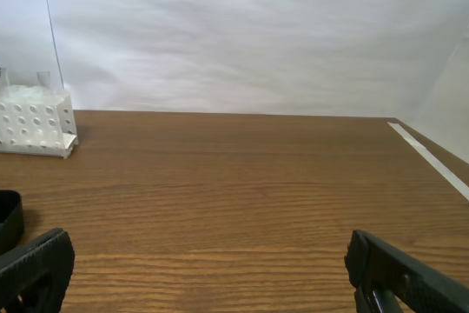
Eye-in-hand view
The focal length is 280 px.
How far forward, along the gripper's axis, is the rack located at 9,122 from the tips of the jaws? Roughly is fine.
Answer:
I'd say 11 in.
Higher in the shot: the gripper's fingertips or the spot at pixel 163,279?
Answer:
In the shot, the gripper's fingertips appear higher than the spot at pixel 163,279.
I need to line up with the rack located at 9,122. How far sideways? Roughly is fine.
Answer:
It comes to 12 in left.
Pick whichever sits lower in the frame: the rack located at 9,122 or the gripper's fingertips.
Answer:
The gripper's fingertips are lower in the frame.
